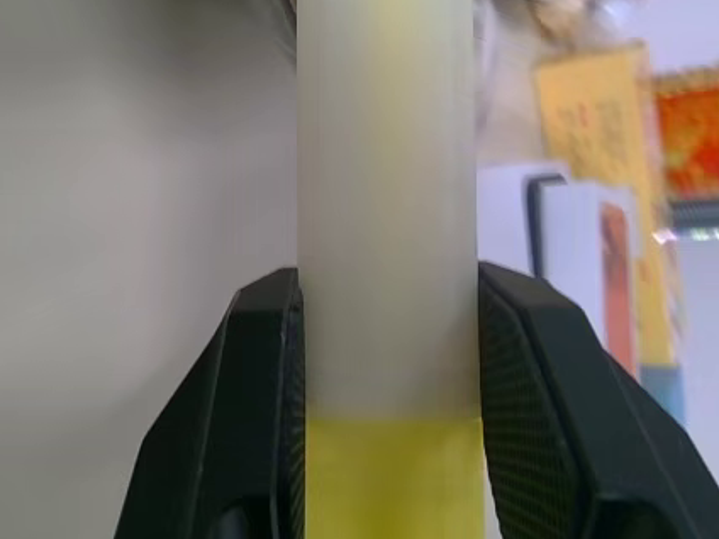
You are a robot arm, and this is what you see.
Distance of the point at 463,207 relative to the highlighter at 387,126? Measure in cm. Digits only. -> 1.5
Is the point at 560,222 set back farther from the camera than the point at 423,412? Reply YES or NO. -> YES
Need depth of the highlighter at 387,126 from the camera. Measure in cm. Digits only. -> 8.9
